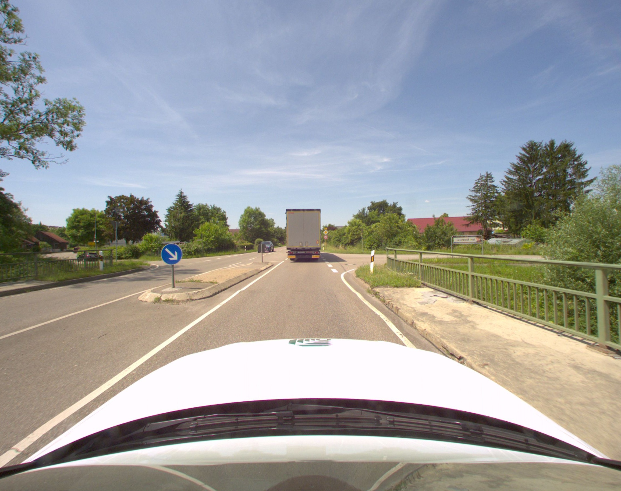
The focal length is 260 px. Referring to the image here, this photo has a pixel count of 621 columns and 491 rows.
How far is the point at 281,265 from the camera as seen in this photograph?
56.9 feet

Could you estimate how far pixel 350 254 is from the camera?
104 feet

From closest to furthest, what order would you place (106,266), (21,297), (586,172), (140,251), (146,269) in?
(21,297), (106,266), (146,269), (140,251), (586,172)

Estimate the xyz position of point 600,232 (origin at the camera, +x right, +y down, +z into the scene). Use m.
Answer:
(7.14, -0.32, 6.55)

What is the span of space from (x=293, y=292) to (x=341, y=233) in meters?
39.0

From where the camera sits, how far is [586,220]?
7266 millimetres

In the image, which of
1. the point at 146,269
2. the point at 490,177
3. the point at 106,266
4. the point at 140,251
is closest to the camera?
the point at 106,266

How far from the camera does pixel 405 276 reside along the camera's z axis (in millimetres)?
7689

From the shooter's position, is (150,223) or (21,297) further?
(150,223)

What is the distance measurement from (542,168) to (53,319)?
73800 mm

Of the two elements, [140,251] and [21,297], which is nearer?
[21,297]

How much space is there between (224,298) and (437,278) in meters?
5.59

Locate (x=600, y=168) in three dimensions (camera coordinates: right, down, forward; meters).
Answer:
(8.64, -2.28, 7.87)

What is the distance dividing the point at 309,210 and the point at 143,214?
2066 inches

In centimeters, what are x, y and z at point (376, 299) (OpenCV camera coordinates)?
(167, 135, 671)

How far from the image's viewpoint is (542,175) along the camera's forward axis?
184 feet

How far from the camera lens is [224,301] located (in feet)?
21.7

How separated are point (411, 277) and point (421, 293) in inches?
49.5

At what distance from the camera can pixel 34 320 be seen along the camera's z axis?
500cm

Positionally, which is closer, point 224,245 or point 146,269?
point 146,269

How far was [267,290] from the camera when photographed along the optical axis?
8.35 m

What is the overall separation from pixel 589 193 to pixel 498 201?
84.1 m

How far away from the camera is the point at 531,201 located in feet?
191
